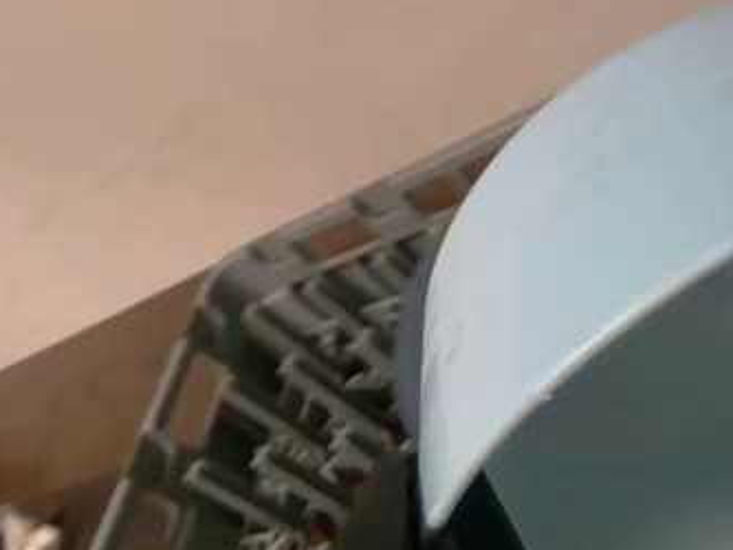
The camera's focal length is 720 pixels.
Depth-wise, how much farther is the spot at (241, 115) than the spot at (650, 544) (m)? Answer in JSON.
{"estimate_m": 0.464}
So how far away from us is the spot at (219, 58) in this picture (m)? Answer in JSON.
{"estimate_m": 0.564}
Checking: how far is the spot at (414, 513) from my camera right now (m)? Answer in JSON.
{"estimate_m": 0.078}
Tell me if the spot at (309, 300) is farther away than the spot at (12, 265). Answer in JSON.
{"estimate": false}
